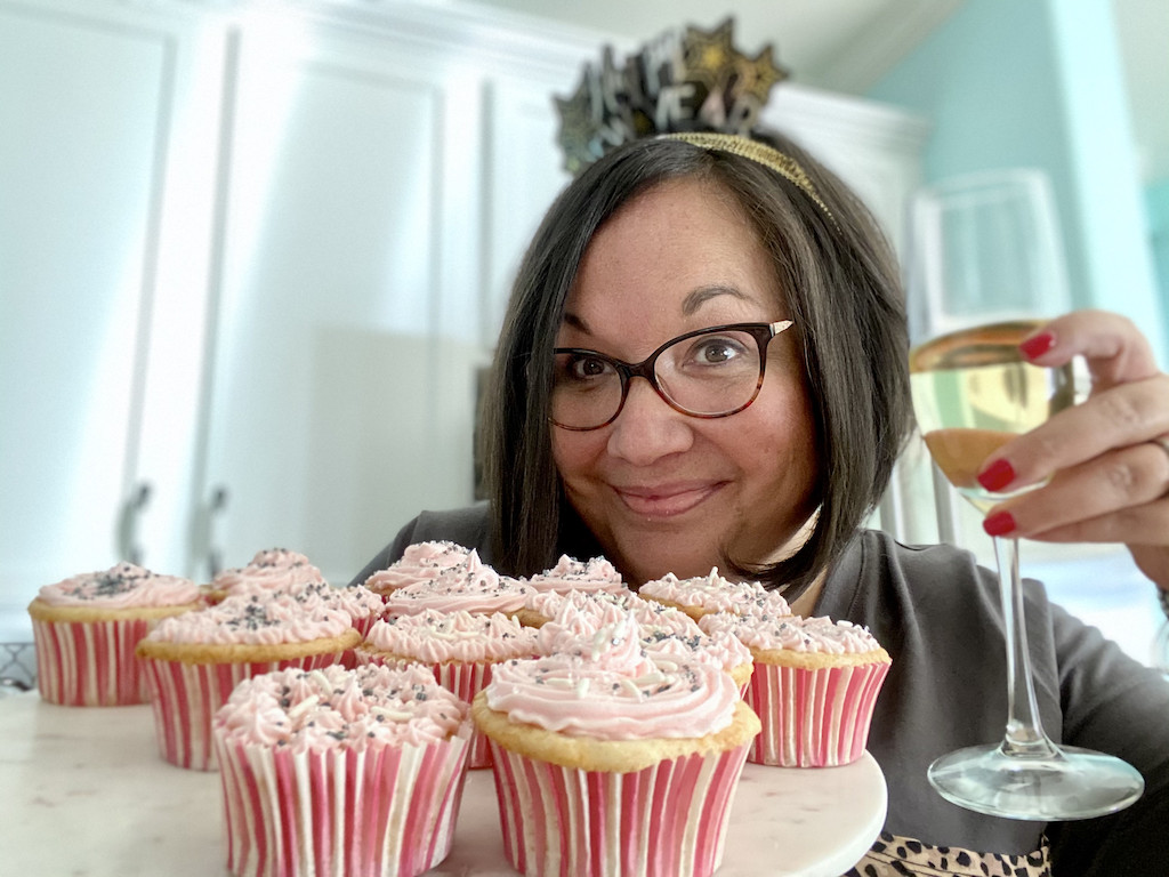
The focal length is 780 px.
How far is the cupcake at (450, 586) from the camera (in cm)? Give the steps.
Endpoints: (390, 596), (532, 593)
Physical span ≈ 6.0 cm
Span in the image = sqrt((532 - 390)^2 + (596 - 593)^2) = 142 px
Distance from the camera = focal length * physical span / span in the image = 780 * 6.0 / 142 = 33.0 cm
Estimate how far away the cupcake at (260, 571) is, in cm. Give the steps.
Endpoints: (210, 586), (319, 569)
Physical span ≈ 5.4 cm
Span in the image = sqrt((319 - 210)^2 + (586 - 569)^2) = 110 px
Distance from the camera = focal length * physical span / span in the image = 780 * 5.4 / 110 = 38.3 cm
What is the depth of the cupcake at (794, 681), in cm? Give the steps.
Endpoints: (700, 620), (863, 753)
Physical span ≈ 7.4 cm
Span in the image = sqrt((863 - 700)^2 + (753 - 620)^2) = 210 px
Distance from the camera = focal length * physical span / span in the image = 780 * 7.4 / 210 = 27.5 cm
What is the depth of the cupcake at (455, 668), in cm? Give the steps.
Endpoints: (375, 622), (488, 766)
Physical span ≈ 6.8 cm
Span in the image = sqrt((488 - 375)^2 + (766 - 622)^2) = 183 px
Distance from the camera = focal length * physical span / span in the image = 780 * 6.8 / 183 = 29.0 cm
